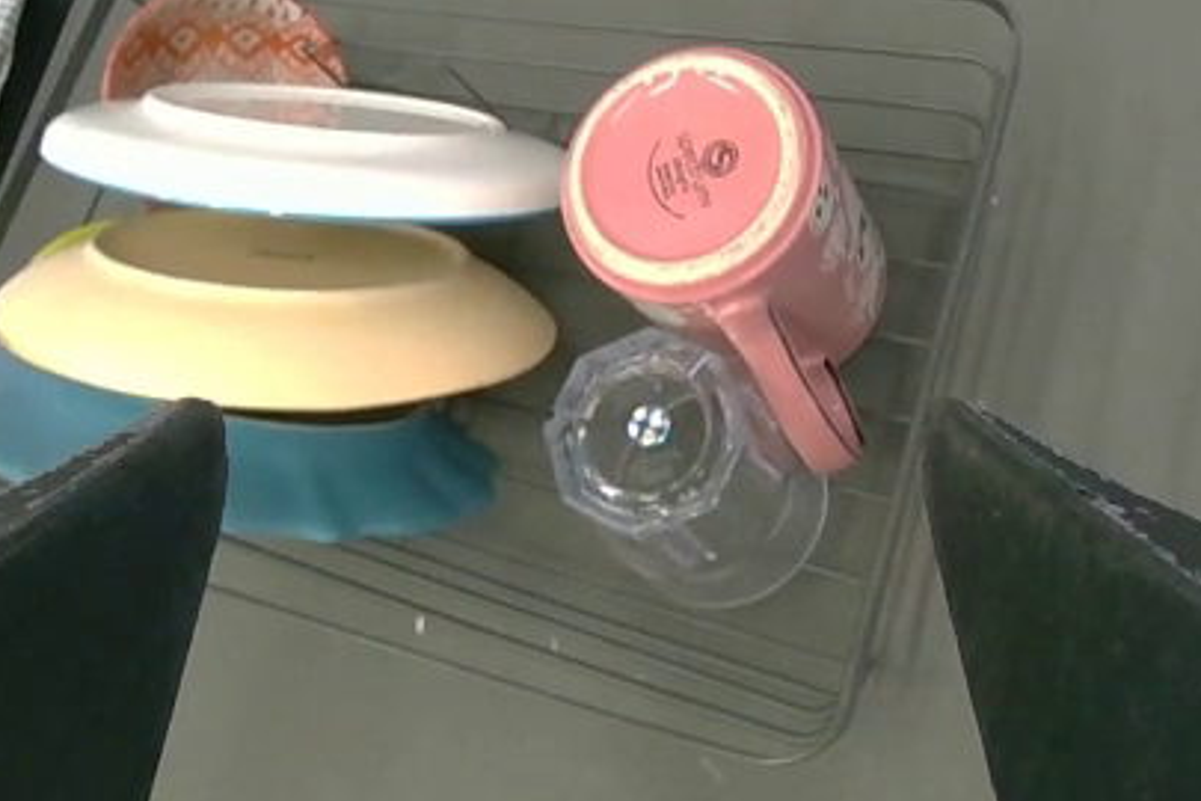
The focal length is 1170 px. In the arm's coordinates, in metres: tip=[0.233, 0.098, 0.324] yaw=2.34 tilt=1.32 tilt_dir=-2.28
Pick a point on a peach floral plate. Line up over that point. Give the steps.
Peach floral plate: pixel (223, 25)
Going straight down, the gripper lands at: (887, 663)
Gap right in the picture ≈ -0.250 m
Gap up in the picture ≈ 0.268 m
Picture right, in the arm's axes = (cos(yaw), sin(yaw)) = (cos(2.34), sin(2.34)) = (-0.696, 0.718)
Picture up, in the arm's axes = (-sin(yaw), cos(yaw)) = (-0.718, -0.696)
Move = gap right × picture right + gap up × picture up = -0.250 × (-0.696, 0.718) + 0.268 × (-0.718, -0.696) = (-0.018, -0.366) m
Target = tip + move = (0.233, 0.098) + (-0.018, -0.366) = (0.215, -0.268) m
Length of the move = √((-0.018)² + (-0.366)²) = 0.366 m
Lined up already (within 0.02 m)? 0.366 ≥ 0.02, so no
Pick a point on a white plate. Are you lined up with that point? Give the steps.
White plate: pixel (321, 152)
Going straight down, the gripper lands at: (887, 663)
Gap right in the picture ≈ -0.147 m
Gap up in the picture ≈ 0.150 m
Picture right, in the arm's axes = (cos(yaw), sin(yaw)) = (cos(2.34), sin(2.34)) = (-0.696, 0.718)
Picture up, in the arm's axes = (-sin(yaw), cos(yaw)) = (-0.718, -0.696)
Move = gap right × picture right + gap up × picture up = -0.147 × (-0.696, 0.718) + 0.150 × (-0.718, -0.696) = (-0.005, -0.210) m
Target = tip + move = (0.233, 0.098) + (-0.005, -0.210) = (0.228, -0.112) m
Length of the move = √((-0.005)² + (-0.210)²) = 0.210 m
Lined up (within 0.02 m)? 0.210 ≥ 0.02, so no
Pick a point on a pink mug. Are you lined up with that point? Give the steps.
Pink mug: pixel (710, 197)
Going straight down, the gripper lands at: (887, 663)
Gap right in the picture ≈ -0.023 m
Gap up in the picture ≈ 0.121 m
Picture right, in the arm's axes = (cos(yaw), sin(yaw)) = (cos(2.34), sin(2.34)) = (-0.696, 0.718)
Picture up, in the arm's axes = (-sin(yaw), cos(yaw)) = (-0.718, -0.696)
Move = gap right × picture right + gap up × picture up = -0.023 × (-0.696, 0.718) + 0.121 × (-0.718, -0.696) = (-0.071, -0.101) m
Target = tip + move = (0.233, 0.098) + (-0.071, -0.101) = (0.162, -0.003) m
Length of the move = √((-0.071)² + (-0.101)²) = 0.123 m
Lined up (within 0.02 m)? 0.123 ≥ 0.02, so no
